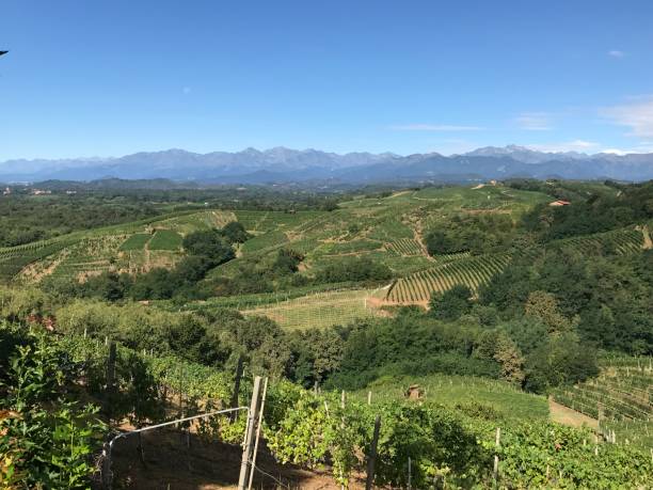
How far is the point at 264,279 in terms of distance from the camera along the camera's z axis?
7012 cm

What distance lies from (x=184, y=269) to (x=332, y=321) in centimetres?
3638

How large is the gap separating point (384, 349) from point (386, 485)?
94.8ft

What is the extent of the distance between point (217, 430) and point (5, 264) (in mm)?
80200

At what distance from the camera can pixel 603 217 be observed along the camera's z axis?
77.9 meters

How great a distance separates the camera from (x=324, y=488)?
929 centimetres

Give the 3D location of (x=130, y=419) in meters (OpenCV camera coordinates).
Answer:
(-4.40, 3.90, 9.81)

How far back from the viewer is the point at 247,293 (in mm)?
66438

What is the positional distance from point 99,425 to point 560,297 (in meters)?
55.1

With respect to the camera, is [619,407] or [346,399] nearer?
[346,399]

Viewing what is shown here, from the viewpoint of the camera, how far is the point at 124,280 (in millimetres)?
72438

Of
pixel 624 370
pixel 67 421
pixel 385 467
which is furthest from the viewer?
pixel 624 370

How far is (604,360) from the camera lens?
1586 inches

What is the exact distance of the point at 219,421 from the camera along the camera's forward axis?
11070 millimetres

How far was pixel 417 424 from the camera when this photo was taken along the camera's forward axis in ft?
34.0

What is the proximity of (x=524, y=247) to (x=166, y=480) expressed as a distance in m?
75.0

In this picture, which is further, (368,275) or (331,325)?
(368,275)

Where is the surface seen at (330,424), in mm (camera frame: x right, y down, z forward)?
(84, 4008, 9773)

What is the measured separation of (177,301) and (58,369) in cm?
5462

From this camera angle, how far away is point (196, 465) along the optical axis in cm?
944

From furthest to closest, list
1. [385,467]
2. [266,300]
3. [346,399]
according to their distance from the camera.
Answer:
[266,300]
[346,399]
[385,467]

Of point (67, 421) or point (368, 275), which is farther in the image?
point (368, 275)

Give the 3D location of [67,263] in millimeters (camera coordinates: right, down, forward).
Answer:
(-45470, 3188, 76812)
